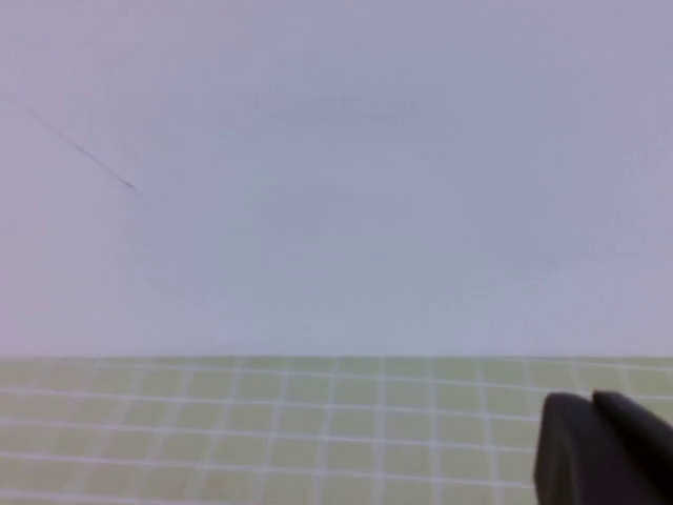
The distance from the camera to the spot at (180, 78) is 44.2 centimetres.
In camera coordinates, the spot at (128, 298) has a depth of 54.4 centimetres.
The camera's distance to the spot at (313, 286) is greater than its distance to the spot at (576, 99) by 8.8 centimetres.
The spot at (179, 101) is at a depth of 44.9 centimetres.
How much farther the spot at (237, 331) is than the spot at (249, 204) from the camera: 7.8 centimetres.
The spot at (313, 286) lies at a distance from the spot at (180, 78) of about 20.8 centimetres.
